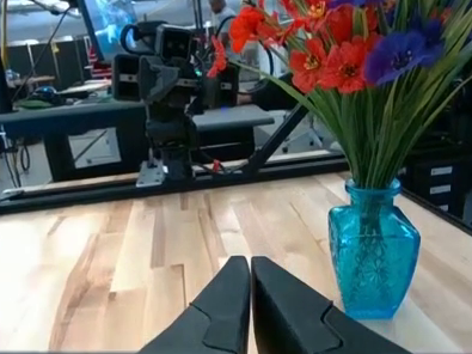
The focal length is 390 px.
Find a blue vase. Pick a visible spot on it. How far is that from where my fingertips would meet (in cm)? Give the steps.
Where the fingertips would meet: at (250, 272), depth ≈ 11.0 cm
Blue vase: at (373, 249), depth ≈ 33.2 cm
Ahead = object depth − fingertip depth = 33.2 − 11.0 = 22.2 cm
Right of the fingertips ≈ 12.6 cm
Down from the fingertips ≈ 1.9 cm
Straight-line distance = √(ahead² + right² + down²) = √(22.2² + 12.6² + 1.9²) = 25.6 cm
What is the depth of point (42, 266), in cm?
52.3
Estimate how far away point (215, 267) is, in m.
0.475
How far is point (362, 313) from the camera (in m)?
0.358
